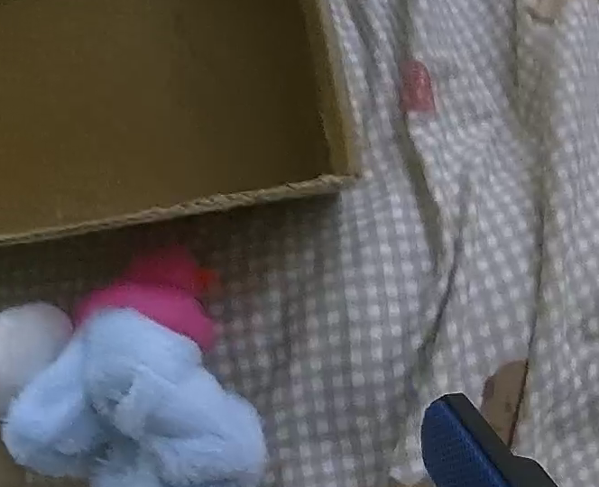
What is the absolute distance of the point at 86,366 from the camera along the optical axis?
0.477 ft

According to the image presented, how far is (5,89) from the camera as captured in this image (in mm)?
238

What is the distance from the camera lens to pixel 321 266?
0.676 ft

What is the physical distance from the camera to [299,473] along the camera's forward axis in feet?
0.602

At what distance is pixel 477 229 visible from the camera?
196mm

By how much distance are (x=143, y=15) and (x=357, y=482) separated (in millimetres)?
218

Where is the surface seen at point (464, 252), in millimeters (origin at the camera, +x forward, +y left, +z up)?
(191, -59, -3)

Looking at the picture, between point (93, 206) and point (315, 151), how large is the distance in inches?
3.89

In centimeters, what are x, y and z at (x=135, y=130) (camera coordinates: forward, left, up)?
(23.4, 7.1, 5.0)

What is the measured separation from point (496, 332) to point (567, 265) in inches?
1.43

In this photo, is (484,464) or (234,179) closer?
(484,464)

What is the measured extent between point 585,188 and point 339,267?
0.341ft

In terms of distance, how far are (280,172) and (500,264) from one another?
3.75 inches

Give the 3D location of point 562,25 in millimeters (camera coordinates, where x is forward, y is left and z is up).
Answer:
(216, -122, 95)

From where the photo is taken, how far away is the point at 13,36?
23.9cm

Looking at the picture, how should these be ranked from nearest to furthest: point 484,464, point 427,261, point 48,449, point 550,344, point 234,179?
point 484,464 → point 48,449 → point 550,344 → point 427,261 → point 234,179

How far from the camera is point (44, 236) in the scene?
143 mm

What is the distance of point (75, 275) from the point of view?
21.4 cm

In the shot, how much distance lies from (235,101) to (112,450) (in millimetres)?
151

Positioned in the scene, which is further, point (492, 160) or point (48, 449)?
point (492, 160)

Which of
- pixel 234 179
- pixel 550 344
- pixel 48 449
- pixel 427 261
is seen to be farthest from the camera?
pixel 234 179

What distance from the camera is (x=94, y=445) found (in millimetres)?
151

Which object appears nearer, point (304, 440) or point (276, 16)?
point (304, 440)
